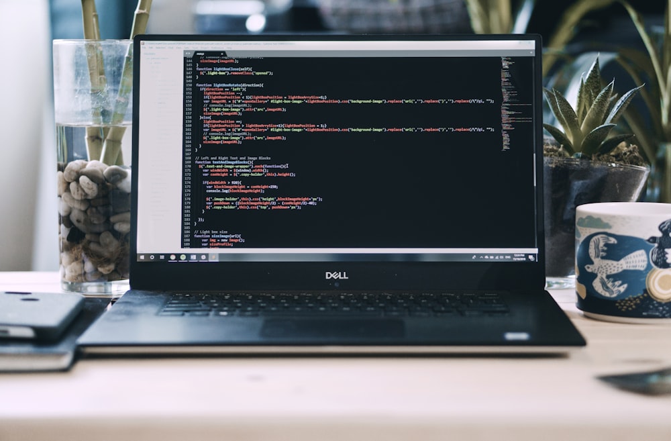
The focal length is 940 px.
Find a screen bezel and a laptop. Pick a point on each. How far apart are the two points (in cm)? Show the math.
Screen bezel: pixel (338, 269), depth ≈ 81.9 cm
Laptop: pixel (336, 196), depth ≈ 82.1 cm
Gap in the image plane ≈ 6.4 cm
Depth gap = 82.1 - 81.9 = 0.2 cm
Straight-line distance = sqrt(gap in the image plane^2 + depth gap^2) = sqrt(6.4^2 + 0.2^2) = 6.4 cm
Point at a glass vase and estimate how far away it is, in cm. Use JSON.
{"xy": [93, 162], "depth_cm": 85.4}
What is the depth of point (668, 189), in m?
1.023
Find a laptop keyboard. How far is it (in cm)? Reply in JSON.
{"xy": [335, 303], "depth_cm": 76.7}
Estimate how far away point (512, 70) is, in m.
0.824
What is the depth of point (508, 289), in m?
0.814
